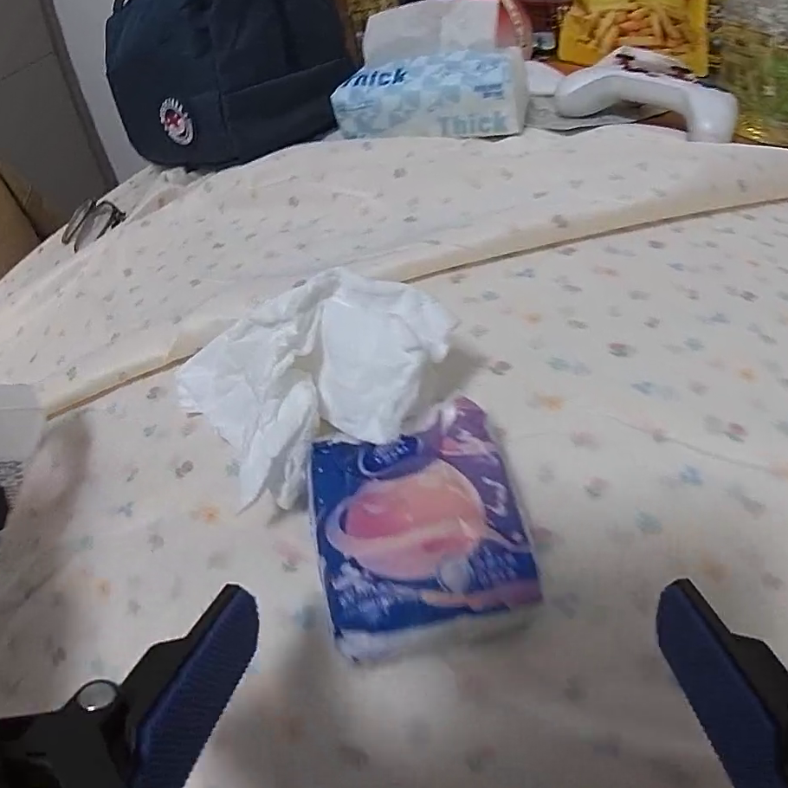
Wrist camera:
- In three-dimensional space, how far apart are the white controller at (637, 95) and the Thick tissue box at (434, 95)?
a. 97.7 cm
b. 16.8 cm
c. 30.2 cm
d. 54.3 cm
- b
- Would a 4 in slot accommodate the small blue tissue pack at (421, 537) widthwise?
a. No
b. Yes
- b
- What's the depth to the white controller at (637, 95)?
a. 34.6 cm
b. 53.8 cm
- a
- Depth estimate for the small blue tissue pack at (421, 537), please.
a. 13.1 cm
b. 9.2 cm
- a
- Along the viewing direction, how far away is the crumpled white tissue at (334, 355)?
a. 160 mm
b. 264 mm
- a
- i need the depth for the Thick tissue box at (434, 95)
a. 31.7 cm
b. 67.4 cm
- a
